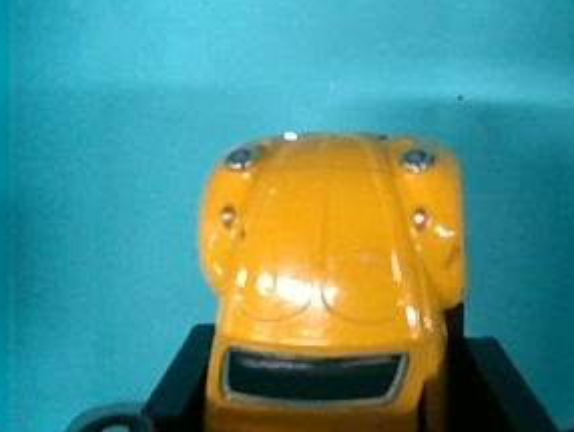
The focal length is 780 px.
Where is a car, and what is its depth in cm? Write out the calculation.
Location: (328, 296)
Edge pixels: (209, 354), (446, 354)
Span in pixels = 446 - 209 = 237 px
Real span ≈ 3.9 cm
Distance = focal length · real span / span in pixels = 780 · 3.9 / 237 = 12.8 cm
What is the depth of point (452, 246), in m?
0.13
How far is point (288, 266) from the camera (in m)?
0.13
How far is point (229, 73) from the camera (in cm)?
22.9
